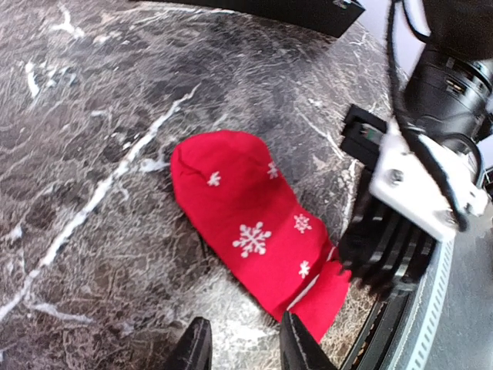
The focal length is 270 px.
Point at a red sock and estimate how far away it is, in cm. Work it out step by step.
Position in the image: (232, 192)
Edges: (194, 136), (305, 287)
Span in pixels = sqrt((305 - 194)^2 + (287 - 136)^2) = 187 px
True span ≈ 12.6 cm
Distance from the camera = focal length * true span / span in pixels = 270 * 12.6 / 187 = 18.2 cm
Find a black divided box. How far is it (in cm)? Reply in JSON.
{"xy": [329, 17], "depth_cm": 33.7}
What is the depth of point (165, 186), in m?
0.161
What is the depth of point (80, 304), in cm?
11.3
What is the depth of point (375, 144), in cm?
12.6
